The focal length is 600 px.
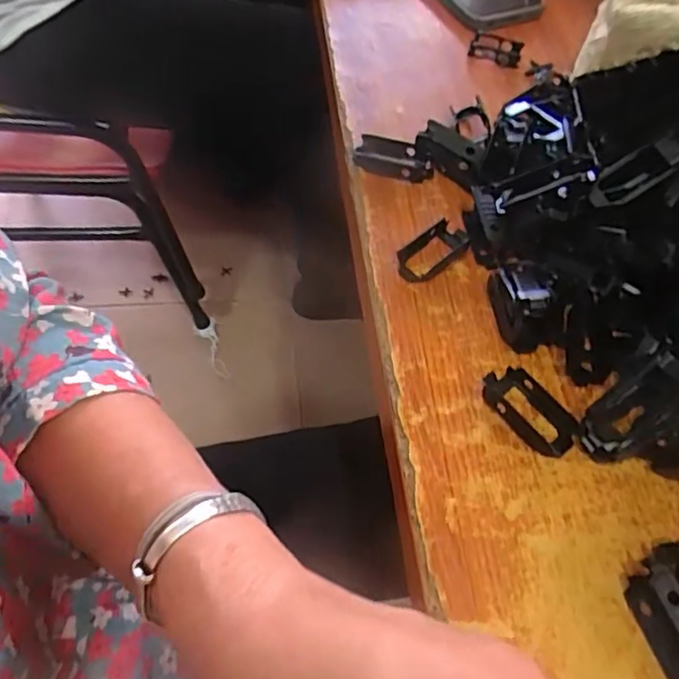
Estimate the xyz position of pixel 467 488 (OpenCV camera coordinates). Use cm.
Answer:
(5.8, 6.8, 27.3)

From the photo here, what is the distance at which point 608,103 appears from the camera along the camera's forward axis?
323 millimetres

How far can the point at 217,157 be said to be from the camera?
0.892 m

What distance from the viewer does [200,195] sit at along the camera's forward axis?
100.3cm

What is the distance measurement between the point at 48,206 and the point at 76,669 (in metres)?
0.637

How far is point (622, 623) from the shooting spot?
249mm

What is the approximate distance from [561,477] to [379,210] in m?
0.183

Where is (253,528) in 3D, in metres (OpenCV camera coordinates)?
(-0.029, 0.065, 0.206)

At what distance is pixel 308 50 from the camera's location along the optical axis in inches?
27.46

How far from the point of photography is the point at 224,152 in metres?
0.880

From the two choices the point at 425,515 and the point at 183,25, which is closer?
the point at 425,515

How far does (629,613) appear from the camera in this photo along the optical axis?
25.2 centimetres

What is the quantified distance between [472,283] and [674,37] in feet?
0.481

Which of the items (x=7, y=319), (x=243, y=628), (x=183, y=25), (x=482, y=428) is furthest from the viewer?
(x=183, y=25)

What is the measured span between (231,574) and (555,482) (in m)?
0.166

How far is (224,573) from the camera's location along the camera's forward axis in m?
0.183

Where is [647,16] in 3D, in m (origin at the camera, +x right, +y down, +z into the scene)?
(0.143, -0.150, 0.279)

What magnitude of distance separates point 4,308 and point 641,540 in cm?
29.2

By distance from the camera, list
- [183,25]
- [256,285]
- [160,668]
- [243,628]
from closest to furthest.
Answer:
[243,628], [160,668], [183,25], [256,285]

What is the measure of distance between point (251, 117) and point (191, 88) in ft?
0.304

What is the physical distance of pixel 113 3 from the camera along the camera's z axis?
1.959ft

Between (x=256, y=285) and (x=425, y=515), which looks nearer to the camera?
(x=425, y=515)

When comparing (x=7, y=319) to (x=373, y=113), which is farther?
(x=373, y=113)
